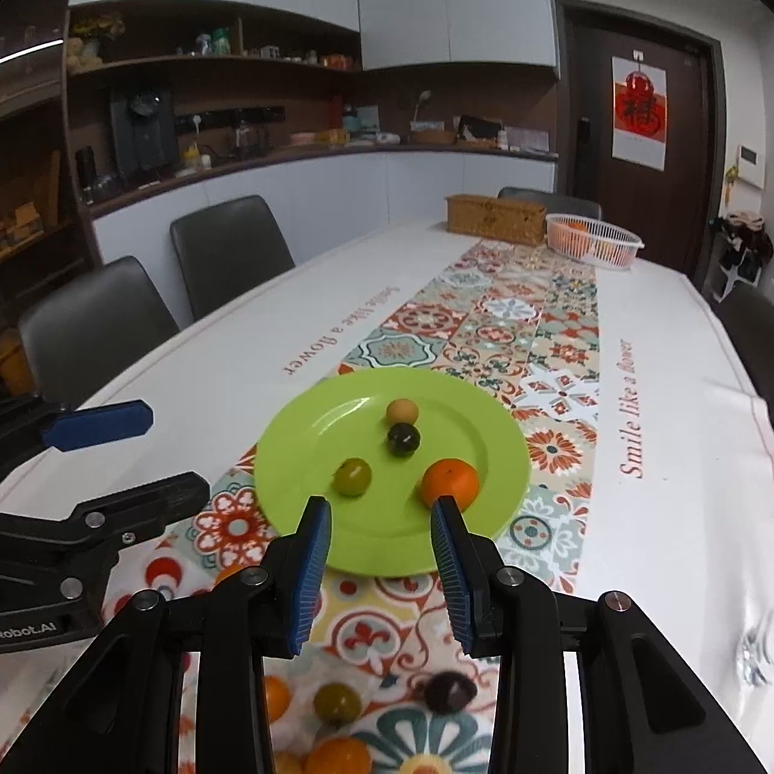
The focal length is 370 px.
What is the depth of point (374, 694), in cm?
16.7
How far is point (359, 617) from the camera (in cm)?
20.6
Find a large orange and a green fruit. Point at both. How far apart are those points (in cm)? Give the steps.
Large orange: pixel (447, 476), depth ~ 24.6 cm
Green fruit: pixel (353, 476), depth ~ 26.4 cm
Gap across the image ~ 6.5 cm
Depth gap = 26.4 - 24.6 = 1.8 cm
Total distance = sqrt(gap across the image**2 + depth gap**2) = sqrt(6.5**2 + 1.8**2) = 6.7 cm
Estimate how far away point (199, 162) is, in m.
1.122
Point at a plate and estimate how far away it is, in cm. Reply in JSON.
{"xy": [337, 422], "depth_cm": 33.9}
